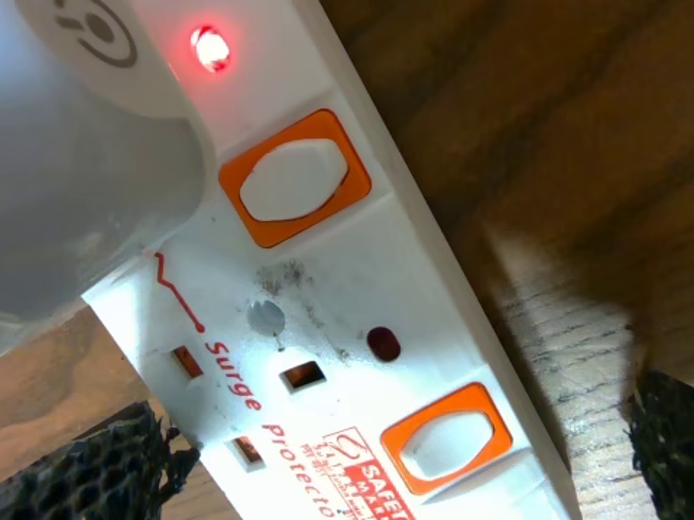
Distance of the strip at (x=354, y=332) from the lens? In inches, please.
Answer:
3.1 in
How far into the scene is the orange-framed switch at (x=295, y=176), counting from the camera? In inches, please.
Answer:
2.9 in
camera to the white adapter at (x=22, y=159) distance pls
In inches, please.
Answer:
1.9 in
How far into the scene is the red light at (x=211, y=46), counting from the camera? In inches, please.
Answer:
2.8 in
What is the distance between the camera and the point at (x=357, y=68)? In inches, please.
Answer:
3.4 in
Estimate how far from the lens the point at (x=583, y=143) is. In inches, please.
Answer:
3.1 in
